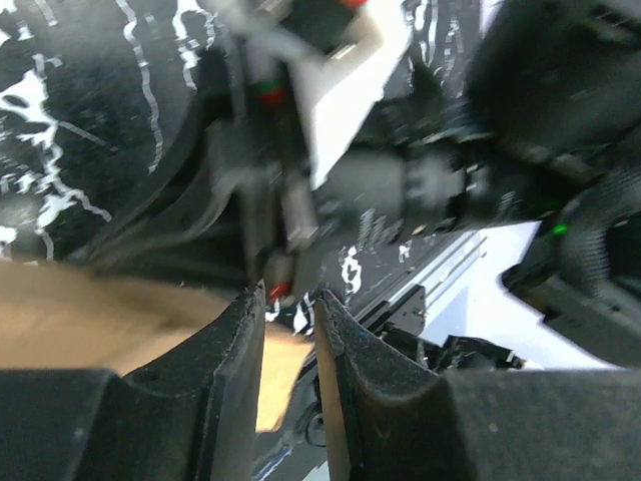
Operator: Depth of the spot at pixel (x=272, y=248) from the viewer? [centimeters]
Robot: 14.8
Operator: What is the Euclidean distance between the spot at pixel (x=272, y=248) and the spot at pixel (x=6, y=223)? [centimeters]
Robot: 13.3
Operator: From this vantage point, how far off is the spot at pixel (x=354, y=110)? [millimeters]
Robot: 118
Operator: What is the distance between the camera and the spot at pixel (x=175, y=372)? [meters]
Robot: 0.075
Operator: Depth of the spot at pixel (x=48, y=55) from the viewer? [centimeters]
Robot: 18.6
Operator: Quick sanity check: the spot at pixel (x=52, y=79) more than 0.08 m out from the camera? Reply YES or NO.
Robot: YES
